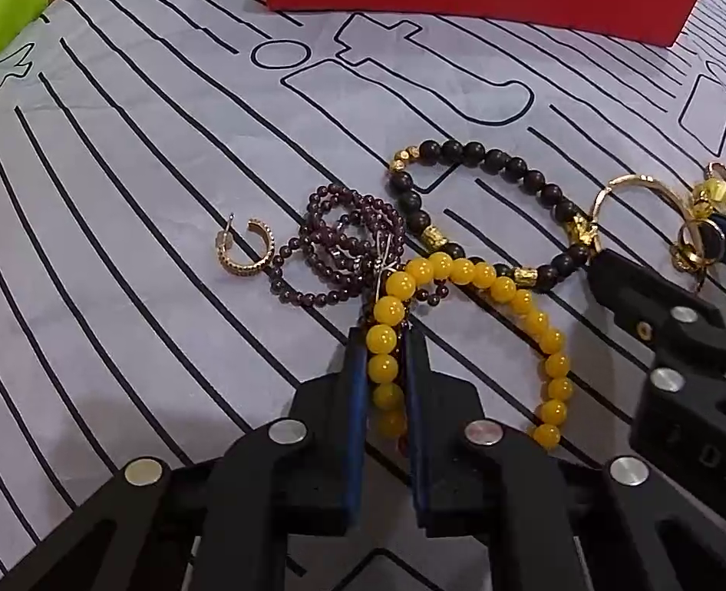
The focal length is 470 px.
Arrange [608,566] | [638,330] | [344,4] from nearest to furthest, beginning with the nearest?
[608,566] → [638,330] → [344,4]

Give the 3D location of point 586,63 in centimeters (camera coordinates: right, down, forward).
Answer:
(11.1, -11.1, 19.3)

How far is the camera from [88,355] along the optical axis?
12.4 cm

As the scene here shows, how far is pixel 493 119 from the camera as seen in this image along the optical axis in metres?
0.171

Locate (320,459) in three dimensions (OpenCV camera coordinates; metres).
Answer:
(-0.007, 0.028, 0.077)

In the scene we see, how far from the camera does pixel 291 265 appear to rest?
5.57 inches

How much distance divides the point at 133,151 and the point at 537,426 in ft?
0.534

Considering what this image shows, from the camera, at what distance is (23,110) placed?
15.8 cm

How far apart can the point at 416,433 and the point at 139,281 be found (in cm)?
9.8

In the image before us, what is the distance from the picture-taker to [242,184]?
15.1 centimetres

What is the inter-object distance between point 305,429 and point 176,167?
11.2 cm

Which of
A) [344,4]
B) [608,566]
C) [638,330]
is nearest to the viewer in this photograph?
[608,566]

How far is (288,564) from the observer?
10.6 centimetres

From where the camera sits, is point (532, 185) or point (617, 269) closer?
point (617, 269)

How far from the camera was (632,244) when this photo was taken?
0.153 meters

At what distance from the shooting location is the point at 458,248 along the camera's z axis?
14.4cm

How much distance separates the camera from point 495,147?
16.5cm

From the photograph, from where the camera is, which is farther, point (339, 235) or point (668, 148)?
point (668, 148)

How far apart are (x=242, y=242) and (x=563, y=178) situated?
11.7 centimetres

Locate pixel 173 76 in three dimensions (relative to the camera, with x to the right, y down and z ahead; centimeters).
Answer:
(-8.1, -8.8, 17.1)

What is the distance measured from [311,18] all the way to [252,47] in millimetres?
36

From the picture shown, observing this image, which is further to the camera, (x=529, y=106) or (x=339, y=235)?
(x=529, y=106)

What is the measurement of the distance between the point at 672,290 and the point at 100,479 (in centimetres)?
16.4
